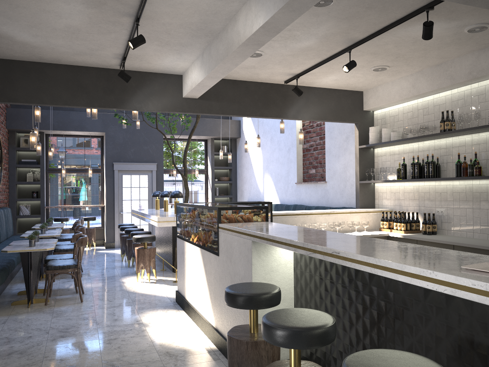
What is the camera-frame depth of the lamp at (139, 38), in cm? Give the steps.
Edges: (136, 23), (144, 43)
Actual span parallel to the image plane: about 19.8 cm
Span in the image = sqrt((144 - 136)^2 + (43 - 23)^2) = 22 px
Focal length: about 420 px
Depth = focal length * actual span / span in the image = 420 * 19.8 / 22 = 378.0 cm
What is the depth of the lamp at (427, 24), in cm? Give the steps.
Edges: (429, 10), (426, 40)
Actual span parallel to the image plane: about 25.3 cm
Span in the image = sqrt((429 - 426)^2 + (40 - 10)^2) = 30 px
Depth = focal length * actual span / span in the image = 420 * 25.3 / 30 = 354.2 cm
